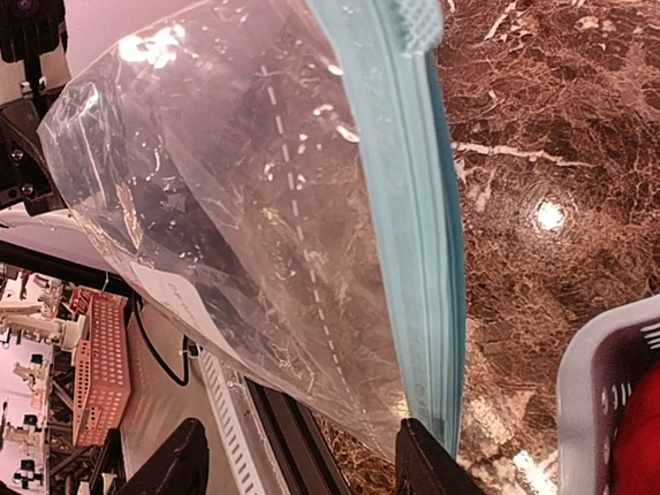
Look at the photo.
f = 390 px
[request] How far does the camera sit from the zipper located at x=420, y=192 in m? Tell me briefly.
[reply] 0.069 meters or so.
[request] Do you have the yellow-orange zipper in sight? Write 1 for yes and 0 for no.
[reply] 0
